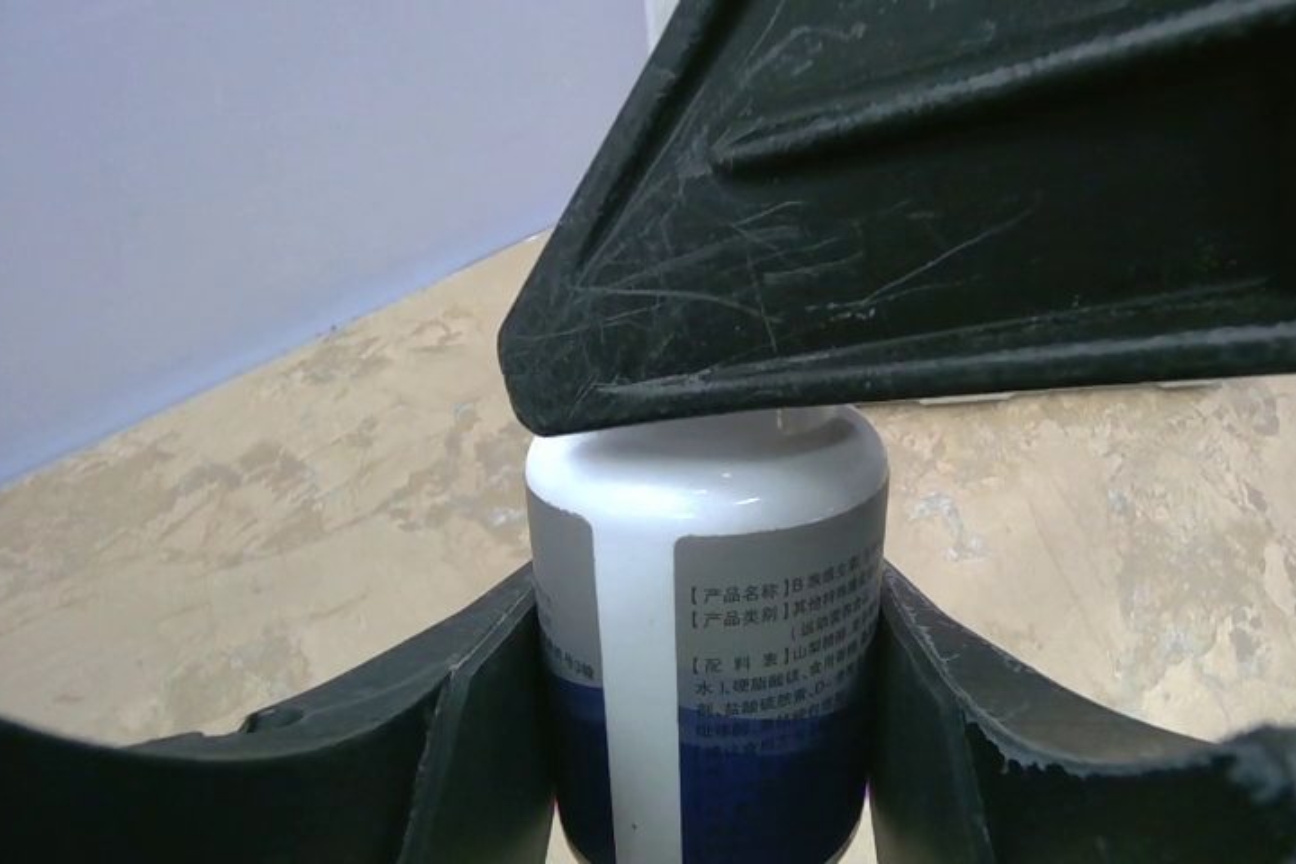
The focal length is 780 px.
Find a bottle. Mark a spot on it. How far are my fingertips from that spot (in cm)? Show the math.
Where the fingertips would meet: pixel (718, 564), depth ≈ 14.8 cm
Bottle: pixel (706, 521), depth ≈ 8.9 cm
Forward = object depth - fingertip depth = 8.9 - 14.8 = -5.9 cm
Right of the fingertips ≈ 0.2 cm
Down from the fingertips ≈ -1.5 cm
Total distance = √(forward² + right² + down²) = √((-5.9)² + 0.2² + (-1.5)²) = 6.1 cm
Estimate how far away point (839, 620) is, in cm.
9.9
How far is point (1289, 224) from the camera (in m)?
0.057
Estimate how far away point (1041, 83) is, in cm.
6.1
